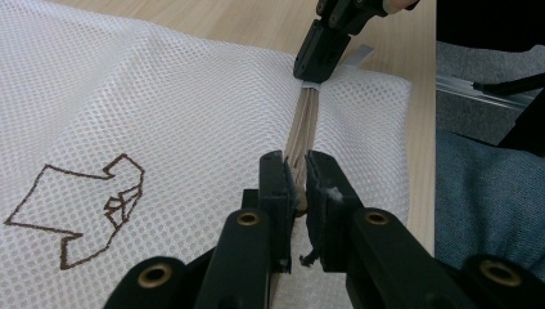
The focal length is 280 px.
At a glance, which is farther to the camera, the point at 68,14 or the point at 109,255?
the point at 68,14

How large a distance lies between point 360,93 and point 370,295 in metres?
0.161

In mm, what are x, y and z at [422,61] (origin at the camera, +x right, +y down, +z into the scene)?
(129, -80, 238)

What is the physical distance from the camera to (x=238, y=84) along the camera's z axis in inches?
8.07

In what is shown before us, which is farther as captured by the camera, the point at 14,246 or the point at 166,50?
the point at 166,50

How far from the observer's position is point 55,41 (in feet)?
0.720

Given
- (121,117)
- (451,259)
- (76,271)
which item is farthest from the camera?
(451,259)

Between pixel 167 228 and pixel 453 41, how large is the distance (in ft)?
5.310

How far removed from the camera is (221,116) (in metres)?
0.190

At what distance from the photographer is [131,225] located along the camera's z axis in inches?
5.84

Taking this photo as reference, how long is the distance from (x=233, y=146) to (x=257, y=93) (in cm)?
4.7

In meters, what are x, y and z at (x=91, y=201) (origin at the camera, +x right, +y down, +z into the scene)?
(-0.100, 0.026, 0.154)

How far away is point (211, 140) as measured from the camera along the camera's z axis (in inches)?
7.08

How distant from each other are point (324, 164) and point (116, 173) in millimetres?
130

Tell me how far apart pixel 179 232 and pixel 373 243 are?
0.115 m

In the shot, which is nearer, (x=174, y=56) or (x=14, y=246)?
(x=14, y=246)

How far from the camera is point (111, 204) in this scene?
0.505 feet

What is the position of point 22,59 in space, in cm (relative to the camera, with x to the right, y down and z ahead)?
(-18.6, -7.1, 20.7)

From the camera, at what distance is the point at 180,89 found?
0.656 feet

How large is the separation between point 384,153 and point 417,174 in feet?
0.080

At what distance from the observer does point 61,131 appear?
176 millimetres

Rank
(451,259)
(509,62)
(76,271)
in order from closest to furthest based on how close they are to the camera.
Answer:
(76,271) < (451,259) < (509,62)

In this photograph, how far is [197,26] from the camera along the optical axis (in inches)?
9.61
